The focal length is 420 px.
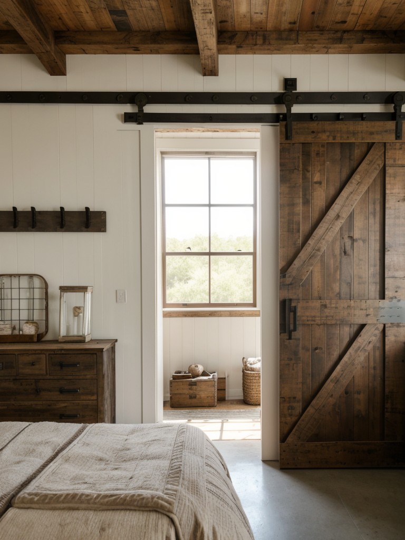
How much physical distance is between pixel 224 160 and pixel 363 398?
283 cm

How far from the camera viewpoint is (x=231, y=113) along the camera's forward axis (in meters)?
3.19

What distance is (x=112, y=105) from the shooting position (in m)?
3.18

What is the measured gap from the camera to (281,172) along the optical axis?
3.12 m

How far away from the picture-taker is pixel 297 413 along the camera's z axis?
3.14 metres

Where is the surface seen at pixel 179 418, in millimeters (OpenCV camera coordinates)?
(-219, 1423, 4047)

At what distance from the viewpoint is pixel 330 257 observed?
3.13 meters

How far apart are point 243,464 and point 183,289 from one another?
2.10 m

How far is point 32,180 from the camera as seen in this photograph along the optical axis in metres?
3.18

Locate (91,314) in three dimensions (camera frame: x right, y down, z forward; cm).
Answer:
(-84, 34, 319)

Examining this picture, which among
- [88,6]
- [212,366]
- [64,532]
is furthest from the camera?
[212,366]

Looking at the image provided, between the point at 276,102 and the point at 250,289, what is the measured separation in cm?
217

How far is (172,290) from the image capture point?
15.6 feet

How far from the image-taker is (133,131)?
319cm

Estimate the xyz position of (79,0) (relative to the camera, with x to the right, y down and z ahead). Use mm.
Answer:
(-778, -1705, 2678)

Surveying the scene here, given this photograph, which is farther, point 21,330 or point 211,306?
point 211,306

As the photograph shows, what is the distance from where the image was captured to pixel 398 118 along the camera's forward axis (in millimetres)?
3131

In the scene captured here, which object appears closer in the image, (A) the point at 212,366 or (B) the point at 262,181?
(B) the point at 262,181

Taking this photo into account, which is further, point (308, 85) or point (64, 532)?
point (308, 85)

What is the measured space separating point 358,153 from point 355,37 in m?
0.82

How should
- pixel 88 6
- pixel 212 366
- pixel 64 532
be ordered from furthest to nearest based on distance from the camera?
pixel 212 366, pixel 88 6, pixel 64 532

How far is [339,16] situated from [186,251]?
2.64 metres

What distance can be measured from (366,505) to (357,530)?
11.6 inches
